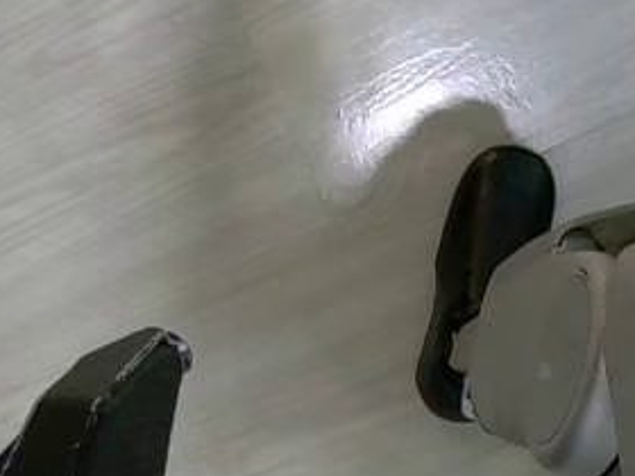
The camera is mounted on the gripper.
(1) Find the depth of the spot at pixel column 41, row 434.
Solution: I'd estimate 82 mm.
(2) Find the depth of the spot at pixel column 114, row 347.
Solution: I'd estimate 101 mm.
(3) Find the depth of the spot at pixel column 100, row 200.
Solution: I'd estimate 648 mm.
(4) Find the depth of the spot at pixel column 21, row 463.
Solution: I'd estimate 79 mm.
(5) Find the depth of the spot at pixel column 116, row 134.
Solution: I'd estimate 639 mm.
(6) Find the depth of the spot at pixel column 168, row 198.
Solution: I'd estimate 645 mm.
